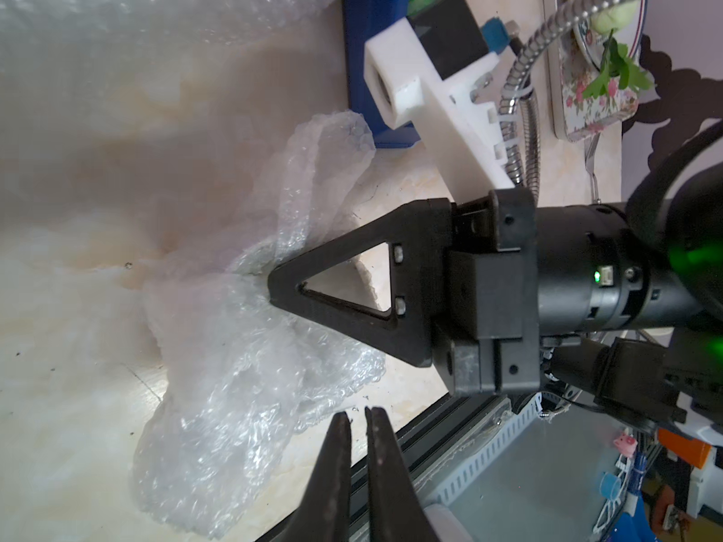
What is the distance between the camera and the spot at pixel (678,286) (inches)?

Maybe 4.9 in.

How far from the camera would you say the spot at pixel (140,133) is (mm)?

Depth: 174 mm.

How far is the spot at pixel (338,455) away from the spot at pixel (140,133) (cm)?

It's about 19.9 cm.

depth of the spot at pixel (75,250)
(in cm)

Close to 16.6 cm.

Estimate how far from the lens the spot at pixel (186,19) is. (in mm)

Close to 177 mm.

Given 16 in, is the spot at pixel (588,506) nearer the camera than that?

Nope

